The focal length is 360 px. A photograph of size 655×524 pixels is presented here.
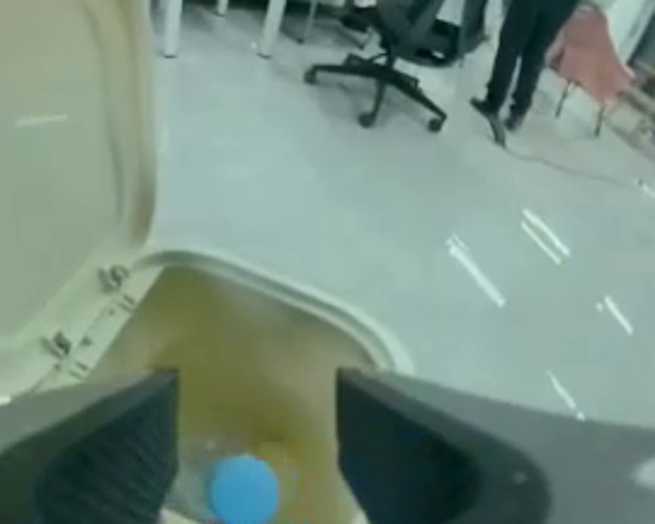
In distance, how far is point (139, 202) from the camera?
0.245 m

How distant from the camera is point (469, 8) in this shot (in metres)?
1.115

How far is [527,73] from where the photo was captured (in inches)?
75.80

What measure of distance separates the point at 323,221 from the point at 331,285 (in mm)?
207

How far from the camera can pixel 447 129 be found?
1.701 m

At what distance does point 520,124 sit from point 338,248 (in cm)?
184.1

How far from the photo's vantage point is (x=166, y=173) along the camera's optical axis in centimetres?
91.2

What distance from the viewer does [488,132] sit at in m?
1.878

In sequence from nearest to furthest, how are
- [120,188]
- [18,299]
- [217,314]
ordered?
[18,299] → [120,188] → [217,314]

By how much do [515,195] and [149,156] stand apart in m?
1.588

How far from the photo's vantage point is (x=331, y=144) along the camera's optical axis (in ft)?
4.183

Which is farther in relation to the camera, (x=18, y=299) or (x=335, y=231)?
(x=335, y=231)

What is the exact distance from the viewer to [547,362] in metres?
0.958

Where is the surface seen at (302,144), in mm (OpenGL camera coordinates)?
(-80, 404, -1218)

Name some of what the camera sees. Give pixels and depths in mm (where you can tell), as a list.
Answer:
- bin [372,345]: 312 mm
- clear plastic bottle [243,491]

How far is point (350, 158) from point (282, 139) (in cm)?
24.8

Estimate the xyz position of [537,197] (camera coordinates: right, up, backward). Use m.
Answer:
(0.941, 0.254, -1.565)
